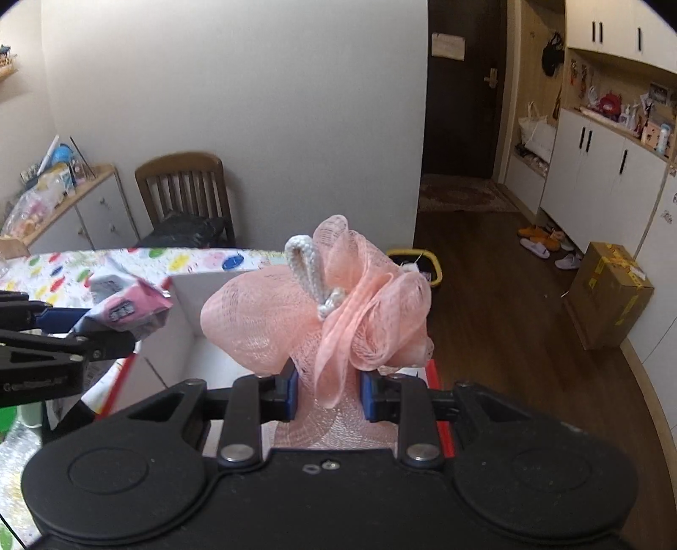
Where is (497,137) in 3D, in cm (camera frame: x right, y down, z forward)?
(143.5, -131.5, 224.9)

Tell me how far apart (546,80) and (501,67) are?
396 mm

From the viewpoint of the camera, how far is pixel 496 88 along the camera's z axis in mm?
1964

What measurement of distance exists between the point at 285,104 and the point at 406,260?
75.9 centimetres

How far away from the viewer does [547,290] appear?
4.706 ft

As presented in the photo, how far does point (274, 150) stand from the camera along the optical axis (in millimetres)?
1032

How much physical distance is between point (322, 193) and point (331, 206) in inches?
2.38

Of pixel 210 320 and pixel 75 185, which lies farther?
pixel 75 185

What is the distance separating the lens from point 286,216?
1209 mm

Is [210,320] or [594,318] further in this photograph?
[594,318]

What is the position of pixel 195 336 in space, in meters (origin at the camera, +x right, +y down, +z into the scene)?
(-0.179, 0.062, 0.381)

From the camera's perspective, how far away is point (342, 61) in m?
0.82

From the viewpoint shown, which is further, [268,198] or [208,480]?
[268,198]

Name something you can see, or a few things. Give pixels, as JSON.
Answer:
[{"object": "pink mesh bath pouf", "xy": [322, 309]}]

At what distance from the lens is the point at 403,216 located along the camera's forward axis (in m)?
1.20

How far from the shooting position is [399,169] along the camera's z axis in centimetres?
107.1

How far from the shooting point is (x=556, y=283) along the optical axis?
1.48 m

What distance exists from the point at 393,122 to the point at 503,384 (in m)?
1.05
